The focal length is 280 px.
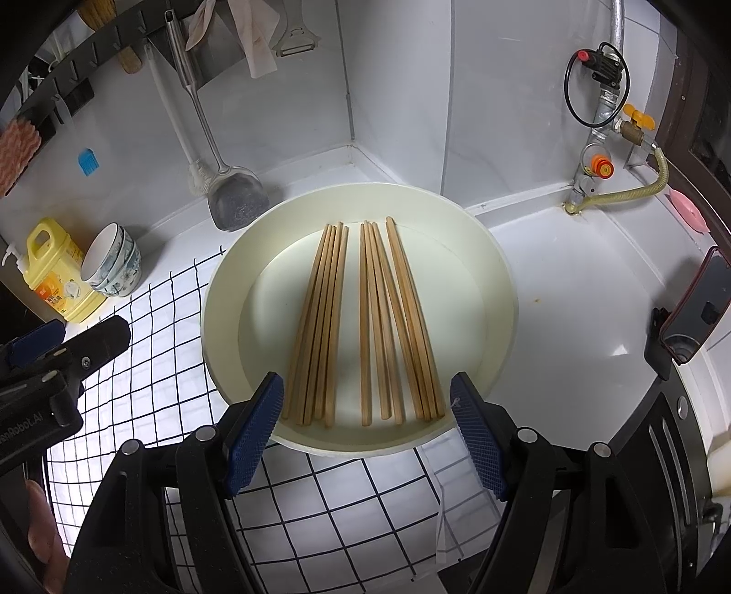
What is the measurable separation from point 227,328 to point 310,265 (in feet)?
0.391

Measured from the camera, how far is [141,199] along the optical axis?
342mm

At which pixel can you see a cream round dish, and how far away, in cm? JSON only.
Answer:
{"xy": [498, 283], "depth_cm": 24.3}

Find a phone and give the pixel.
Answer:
(695,311)

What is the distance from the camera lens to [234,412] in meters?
0.083

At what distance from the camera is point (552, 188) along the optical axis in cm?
35.8

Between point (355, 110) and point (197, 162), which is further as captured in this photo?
point (355, 110)

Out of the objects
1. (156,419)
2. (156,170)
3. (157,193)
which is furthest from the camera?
(157,193)

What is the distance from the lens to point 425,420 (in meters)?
0.218

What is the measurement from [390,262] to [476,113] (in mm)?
193

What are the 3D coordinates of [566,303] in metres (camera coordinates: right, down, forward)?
(0.255, -0.010, 0.293)

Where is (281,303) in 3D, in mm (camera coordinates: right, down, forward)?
(-92, -9, 295)

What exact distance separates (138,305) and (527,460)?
0.489m

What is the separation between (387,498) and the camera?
20.6 cm

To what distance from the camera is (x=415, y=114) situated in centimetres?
25.6

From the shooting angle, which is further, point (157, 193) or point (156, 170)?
point (157, 193)

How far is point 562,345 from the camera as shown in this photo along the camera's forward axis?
0.873ft

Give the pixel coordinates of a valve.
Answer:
[631, 132]

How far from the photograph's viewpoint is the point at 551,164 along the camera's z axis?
32.2 centimetres

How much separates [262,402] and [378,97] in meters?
0.391
